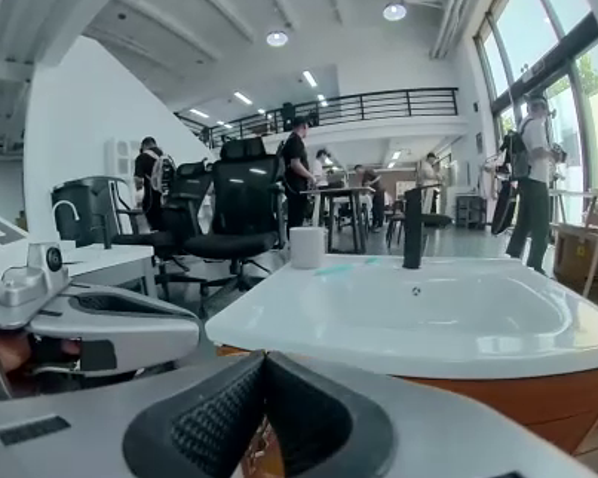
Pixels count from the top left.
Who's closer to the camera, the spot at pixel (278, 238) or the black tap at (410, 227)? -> the black tap at (410, 227)
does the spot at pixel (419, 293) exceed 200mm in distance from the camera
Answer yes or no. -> yes
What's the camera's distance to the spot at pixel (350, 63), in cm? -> 559.5cm
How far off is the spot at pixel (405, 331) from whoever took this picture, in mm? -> 276mm
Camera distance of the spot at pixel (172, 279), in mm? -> 1559mm
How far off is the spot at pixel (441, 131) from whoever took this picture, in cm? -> 524.3cm
